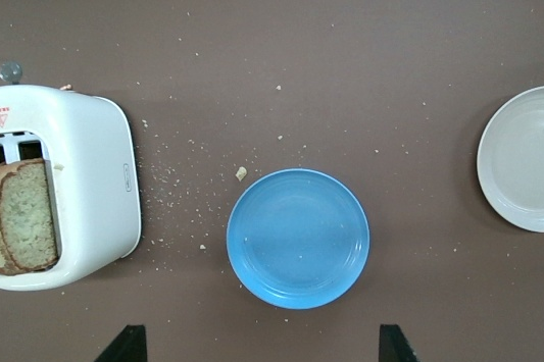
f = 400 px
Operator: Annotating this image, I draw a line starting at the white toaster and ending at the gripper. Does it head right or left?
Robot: right
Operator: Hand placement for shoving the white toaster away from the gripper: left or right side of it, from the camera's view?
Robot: right
